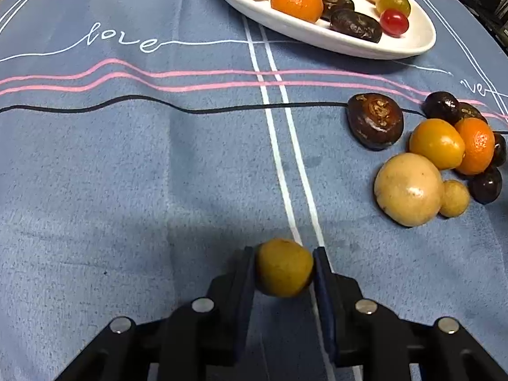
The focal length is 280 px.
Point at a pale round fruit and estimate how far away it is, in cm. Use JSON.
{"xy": [408, 188], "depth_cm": 14.5}
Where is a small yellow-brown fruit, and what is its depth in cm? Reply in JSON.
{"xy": [283, 265], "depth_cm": 10.4}
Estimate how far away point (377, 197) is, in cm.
15.9
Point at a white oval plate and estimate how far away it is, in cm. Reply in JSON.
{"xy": [328, 39], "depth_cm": 17.8}
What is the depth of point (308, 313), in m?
0.12
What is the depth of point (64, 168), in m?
0.12
